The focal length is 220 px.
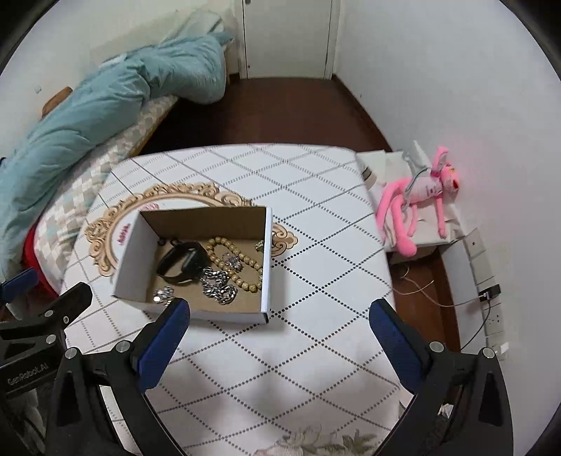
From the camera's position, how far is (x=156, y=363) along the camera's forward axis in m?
0.065

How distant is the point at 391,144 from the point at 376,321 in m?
1.218

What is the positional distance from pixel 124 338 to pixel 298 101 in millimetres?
1766

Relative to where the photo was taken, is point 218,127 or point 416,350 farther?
point 218,127

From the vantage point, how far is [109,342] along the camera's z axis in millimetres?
215

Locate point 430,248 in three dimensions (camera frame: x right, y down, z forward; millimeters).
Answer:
(562, 36, 659)

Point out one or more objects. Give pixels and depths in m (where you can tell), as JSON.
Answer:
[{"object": "teal duvet", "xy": [105, 105]}, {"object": "beige bead bracelet", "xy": [235, 263]}, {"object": "white cardboard box", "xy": [135, 253], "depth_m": 0.236}, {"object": "silver chain", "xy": [216, 286]}, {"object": "patterned table", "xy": [316, 246], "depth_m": 0.300}, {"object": "black band", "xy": [182, 261]}]

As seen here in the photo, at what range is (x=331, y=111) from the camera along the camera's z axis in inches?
54.21

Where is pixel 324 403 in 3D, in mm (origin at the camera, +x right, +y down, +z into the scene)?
(54, 192, 194)

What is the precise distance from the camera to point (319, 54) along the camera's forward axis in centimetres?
151.5

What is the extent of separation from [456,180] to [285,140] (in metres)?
0.924

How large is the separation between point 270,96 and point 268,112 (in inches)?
12.44

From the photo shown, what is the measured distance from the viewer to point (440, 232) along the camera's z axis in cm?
59.0

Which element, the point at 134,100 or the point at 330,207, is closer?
the point at 330,207

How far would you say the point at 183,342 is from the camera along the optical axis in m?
0.229

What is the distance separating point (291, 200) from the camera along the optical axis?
1.119 feet

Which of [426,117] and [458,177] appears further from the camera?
[426,117]

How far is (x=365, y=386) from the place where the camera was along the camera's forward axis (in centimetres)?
20.2
